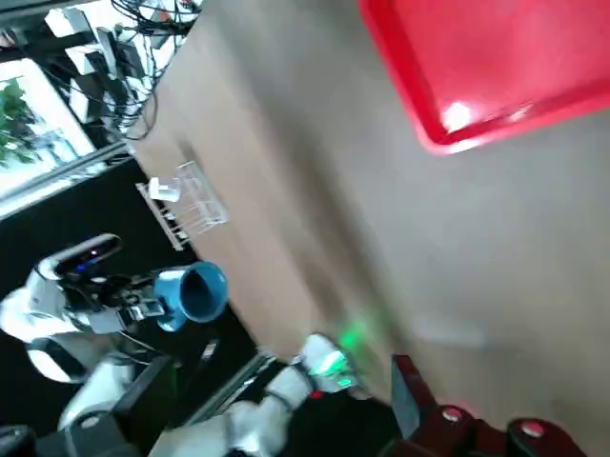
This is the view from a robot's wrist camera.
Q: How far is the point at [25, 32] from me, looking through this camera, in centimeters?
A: 115.1 centimeters from the camera.
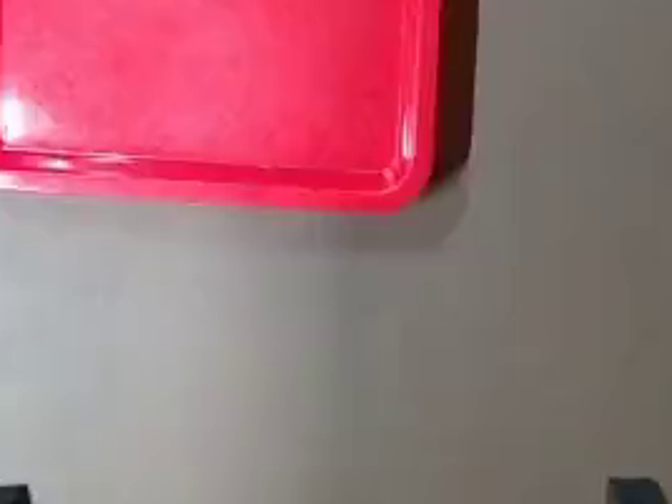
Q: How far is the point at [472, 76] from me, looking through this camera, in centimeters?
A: 62.2 centimeters from the camera.
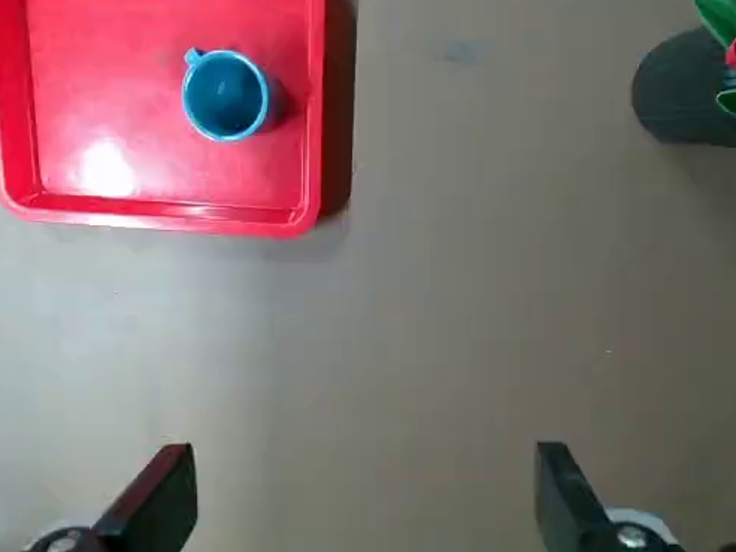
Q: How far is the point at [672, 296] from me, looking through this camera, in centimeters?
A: 54.1 centimeters from the camera.
